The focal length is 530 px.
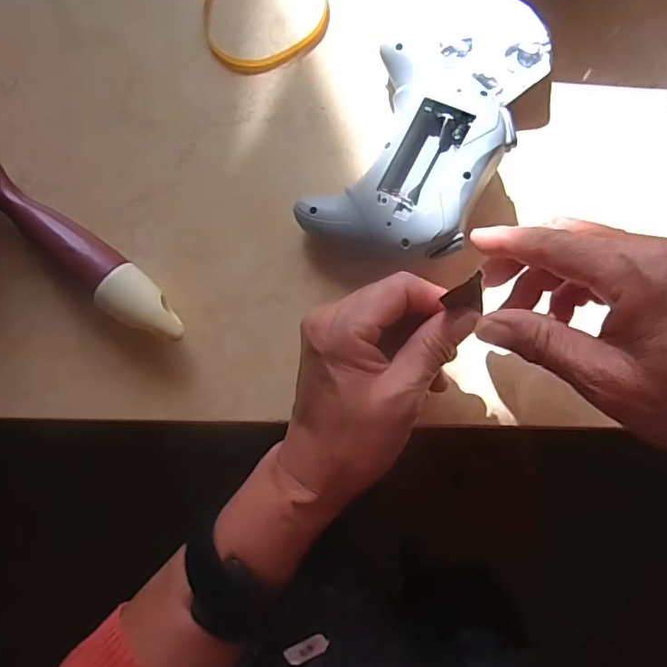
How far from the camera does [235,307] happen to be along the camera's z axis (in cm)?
33.3

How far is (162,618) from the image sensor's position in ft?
0.890

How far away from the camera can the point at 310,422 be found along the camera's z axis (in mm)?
264

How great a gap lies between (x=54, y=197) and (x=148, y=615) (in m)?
0.245

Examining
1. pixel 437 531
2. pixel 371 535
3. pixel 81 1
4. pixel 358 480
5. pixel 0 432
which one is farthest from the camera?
pixel 0 432

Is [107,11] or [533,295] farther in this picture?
[107,11]

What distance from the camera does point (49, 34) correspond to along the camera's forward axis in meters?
0.319

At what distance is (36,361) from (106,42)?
0.205 m

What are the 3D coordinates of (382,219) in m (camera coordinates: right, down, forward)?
(0.028, -0.065, 0.295)

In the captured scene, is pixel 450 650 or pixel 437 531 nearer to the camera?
pixel 450 650

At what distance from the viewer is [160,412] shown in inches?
13.15

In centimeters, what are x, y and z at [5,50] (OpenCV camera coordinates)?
(-20.2, -17.5, 31.8)

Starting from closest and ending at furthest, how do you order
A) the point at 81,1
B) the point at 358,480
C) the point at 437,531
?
the point at 358,480 < the point at 81,1 < the point at 437,531

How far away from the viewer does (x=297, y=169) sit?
1.081ft

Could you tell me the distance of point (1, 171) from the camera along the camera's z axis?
309 millimetres

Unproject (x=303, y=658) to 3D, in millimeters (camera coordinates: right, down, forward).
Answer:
(-16, 171, 287)

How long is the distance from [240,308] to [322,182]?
0.096 m

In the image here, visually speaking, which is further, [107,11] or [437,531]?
[437,531]

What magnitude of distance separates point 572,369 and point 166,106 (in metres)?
0.281

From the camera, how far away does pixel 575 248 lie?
22.2cm

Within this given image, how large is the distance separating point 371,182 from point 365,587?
0.412 metres

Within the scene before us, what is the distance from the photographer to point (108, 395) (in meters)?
0.331

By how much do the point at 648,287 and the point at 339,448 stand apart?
0.150m
